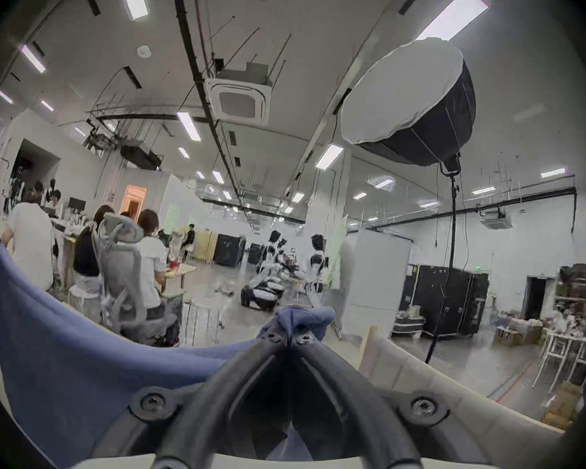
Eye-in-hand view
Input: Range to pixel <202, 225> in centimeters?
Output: 709 centimetres.
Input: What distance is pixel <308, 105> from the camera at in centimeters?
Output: 426 centimetres.
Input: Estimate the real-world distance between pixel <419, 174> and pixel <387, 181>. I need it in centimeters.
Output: 130 centimetres.
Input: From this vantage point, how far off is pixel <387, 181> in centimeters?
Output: 668 centimetres.
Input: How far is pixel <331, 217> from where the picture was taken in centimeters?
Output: 591 centimetres.
